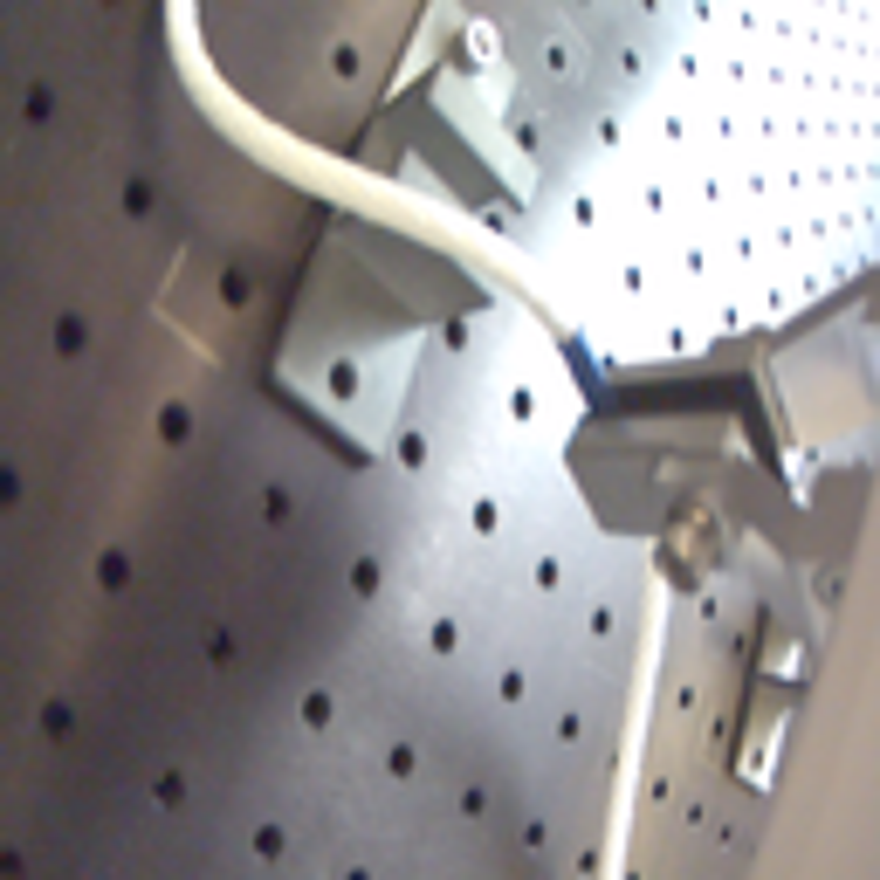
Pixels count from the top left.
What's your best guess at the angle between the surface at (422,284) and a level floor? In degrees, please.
89°
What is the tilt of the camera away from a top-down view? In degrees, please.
35°
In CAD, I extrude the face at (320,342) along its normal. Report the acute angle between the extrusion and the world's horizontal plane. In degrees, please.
88°
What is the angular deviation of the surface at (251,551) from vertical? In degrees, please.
90°
